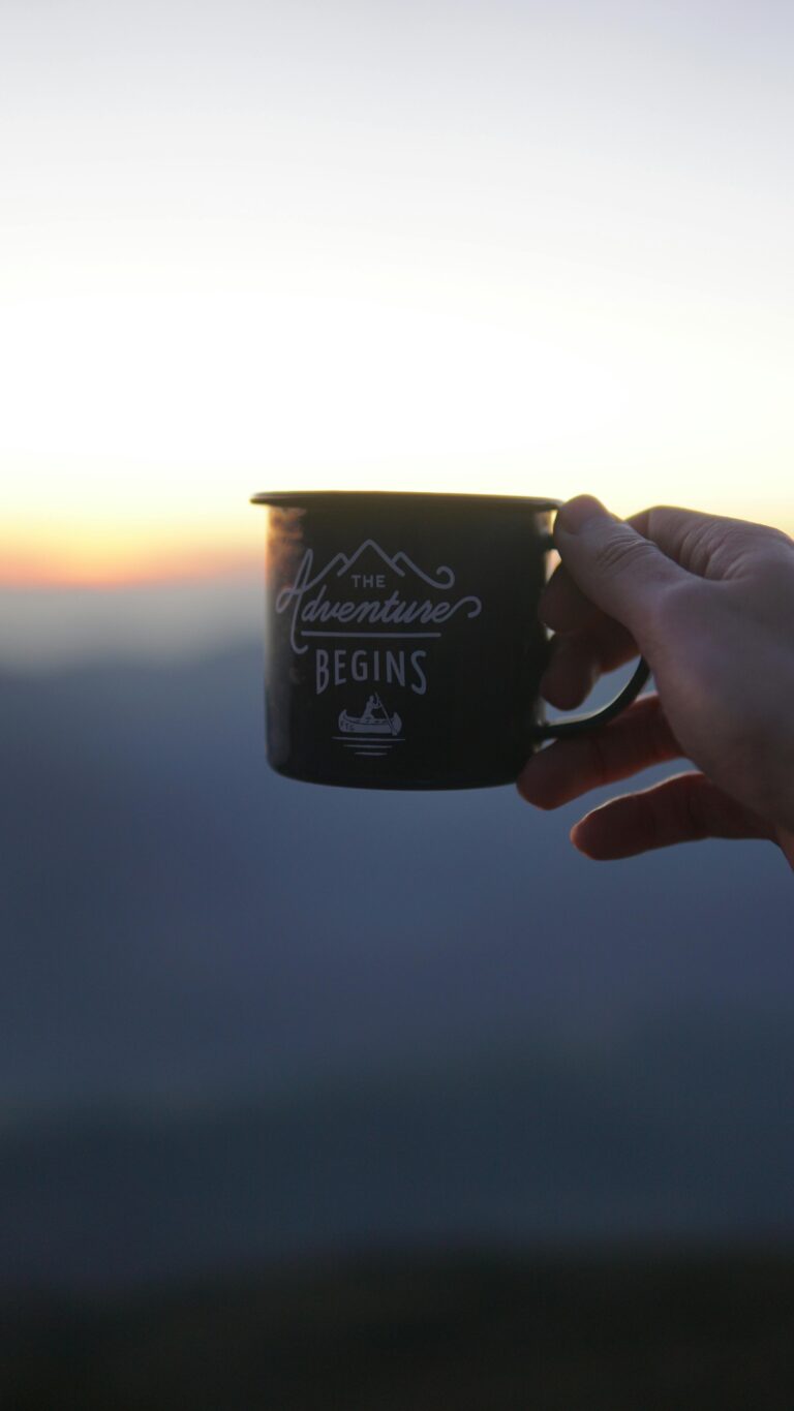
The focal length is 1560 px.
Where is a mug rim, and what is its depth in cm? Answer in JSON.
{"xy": [402, 498], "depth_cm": 42.4}
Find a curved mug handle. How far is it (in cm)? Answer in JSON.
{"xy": [593, 715], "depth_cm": 46.8}
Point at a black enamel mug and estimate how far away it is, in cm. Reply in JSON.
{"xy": [407, 638], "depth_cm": 42.8}
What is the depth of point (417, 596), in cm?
42.8
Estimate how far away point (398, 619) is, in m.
0.427
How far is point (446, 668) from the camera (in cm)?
43.4
